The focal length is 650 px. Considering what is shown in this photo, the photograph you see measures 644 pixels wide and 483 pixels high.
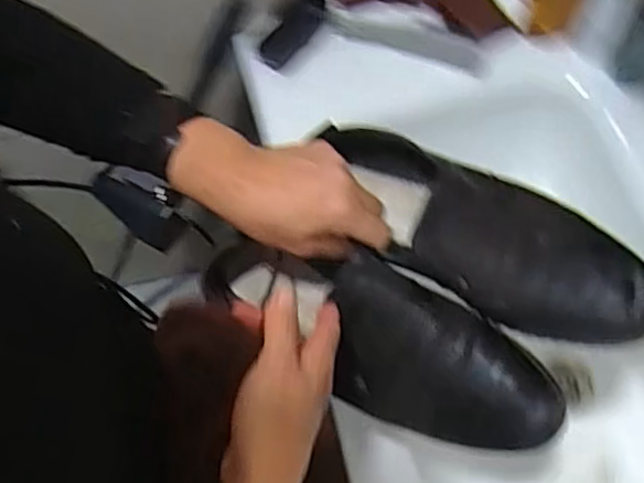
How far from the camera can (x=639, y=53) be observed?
0.738 metres

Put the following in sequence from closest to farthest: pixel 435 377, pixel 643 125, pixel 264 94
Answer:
pixel 435 377, pixel 643 125, pixel 264 94

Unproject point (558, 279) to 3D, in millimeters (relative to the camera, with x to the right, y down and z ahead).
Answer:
(163, 26, 450)

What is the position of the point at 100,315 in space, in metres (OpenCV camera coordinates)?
(-0.162, 0.054, 0.478)

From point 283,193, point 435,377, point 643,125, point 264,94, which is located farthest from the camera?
point 264,94

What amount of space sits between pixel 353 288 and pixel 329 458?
0.900 metres

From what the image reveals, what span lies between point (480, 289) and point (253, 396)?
7.18 inches

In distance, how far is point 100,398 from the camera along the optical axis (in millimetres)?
473

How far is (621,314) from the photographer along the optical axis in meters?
0.442

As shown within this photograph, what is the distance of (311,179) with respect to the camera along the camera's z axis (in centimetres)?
42.8

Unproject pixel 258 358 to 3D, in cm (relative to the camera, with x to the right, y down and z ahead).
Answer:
(-3.6, 6.7, 37.0)

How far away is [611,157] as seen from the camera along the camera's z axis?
2.454ft

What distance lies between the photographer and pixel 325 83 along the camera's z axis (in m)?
0.778

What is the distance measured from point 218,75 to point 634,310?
1.848 feet

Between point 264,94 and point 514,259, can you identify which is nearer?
point 514,259

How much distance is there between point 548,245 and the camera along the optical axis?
46.1cm

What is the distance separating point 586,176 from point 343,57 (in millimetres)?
320

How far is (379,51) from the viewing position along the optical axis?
77.3cm

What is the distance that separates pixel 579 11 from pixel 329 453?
0.917 metres

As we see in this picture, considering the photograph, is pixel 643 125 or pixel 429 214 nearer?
pixel 429 214

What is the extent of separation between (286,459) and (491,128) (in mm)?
542

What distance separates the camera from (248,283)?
0.527m
